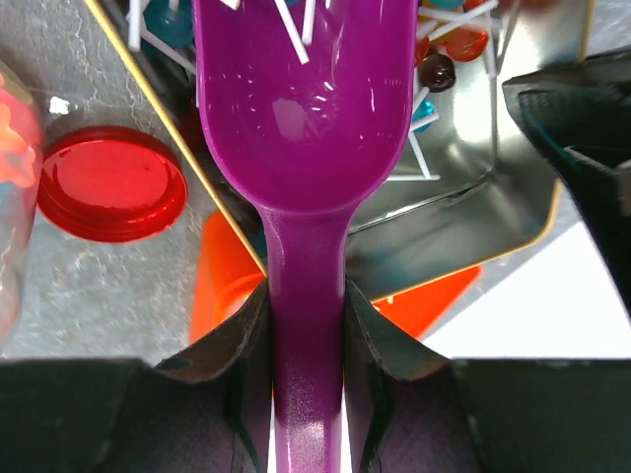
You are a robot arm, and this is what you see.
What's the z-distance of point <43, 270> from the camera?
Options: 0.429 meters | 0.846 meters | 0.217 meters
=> 0.217 meters
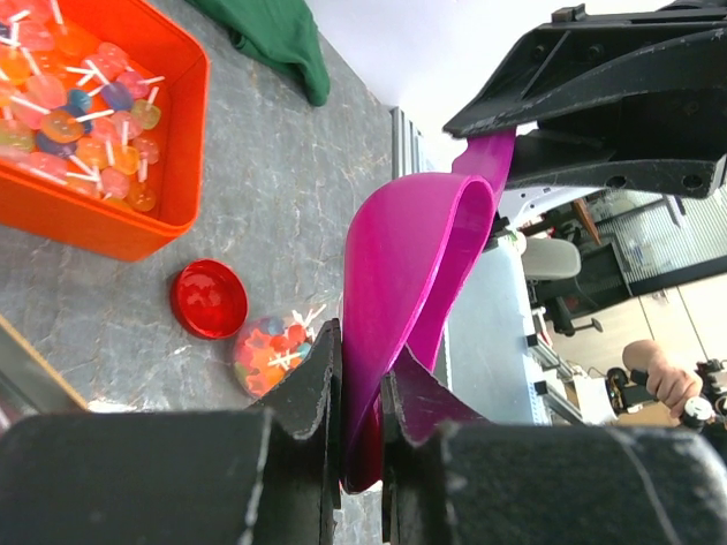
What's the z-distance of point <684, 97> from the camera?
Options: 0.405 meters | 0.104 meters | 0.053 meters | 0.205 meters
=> 0.205 meters
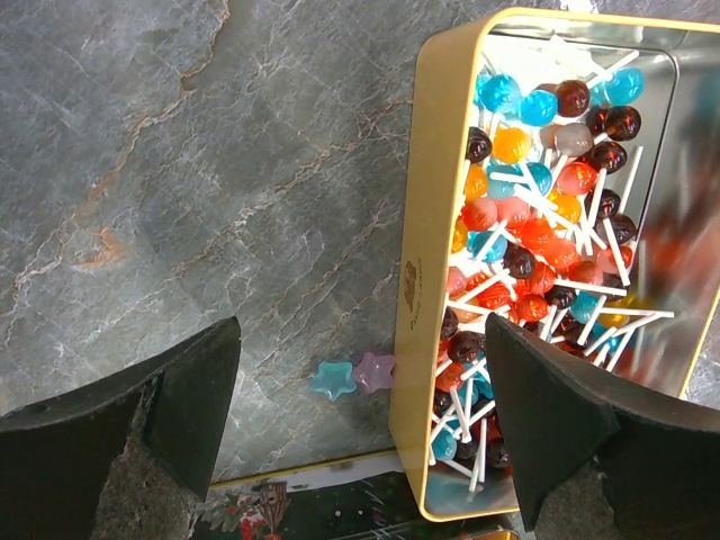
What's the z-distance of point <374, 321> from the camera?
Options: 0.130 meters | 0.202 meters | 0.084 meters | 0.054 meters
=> 0.202 meters
